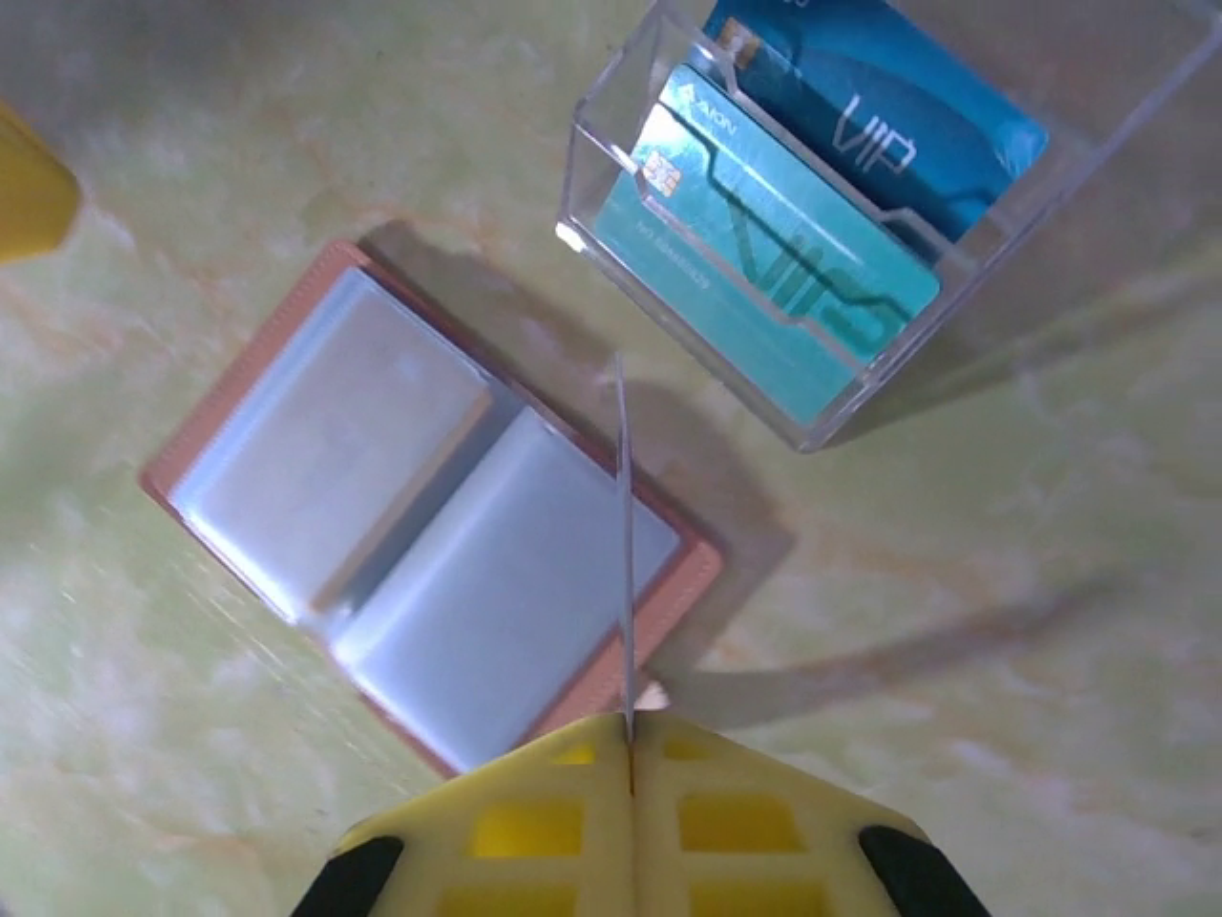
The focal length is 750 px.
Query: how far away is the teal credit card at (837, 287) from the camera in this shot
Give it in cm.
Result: 18.7 centimetres.
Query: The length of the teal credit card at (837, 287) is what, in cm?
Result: 8.5 centimetres.
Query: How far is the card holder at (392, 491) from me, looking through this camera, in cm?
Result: 22.0 centimetres.
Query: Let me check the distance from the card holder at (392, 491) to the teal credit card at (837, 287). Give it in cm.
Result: 13.7 centimetres.
